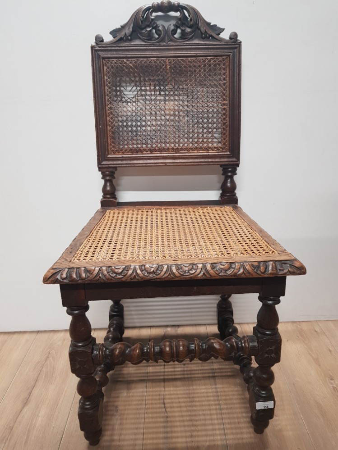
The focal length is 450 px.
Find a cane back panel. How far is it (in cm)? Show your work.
Location: (167, 103)
Edge pixels: (95, 106), (239, 99)
Apparent span = sqrt((239 - 95)**2 + (106 - 99)**2) = 144 px
Actual span ~ 35.9 cm
Distance = focal length * actual span / apparent span = 450 * 35.9 / 144 = 112.2 cm
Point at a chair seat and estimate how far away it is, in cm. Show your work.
Location: (172, 246)
Edge pixels: (63, 253), (302, 264)
Apparent span = sqrt((302 - 63)**2 + (264 - 253)**2) = 239 px
Actual span ~ 47.6 cm
Distance = focal length * actual span / apparent span = 450 * 47.6 / 239 = 89.6 cm
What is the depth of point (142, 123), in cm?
113.4
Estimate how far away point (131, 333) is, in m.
1.381
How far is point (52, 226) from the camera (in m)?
1.307
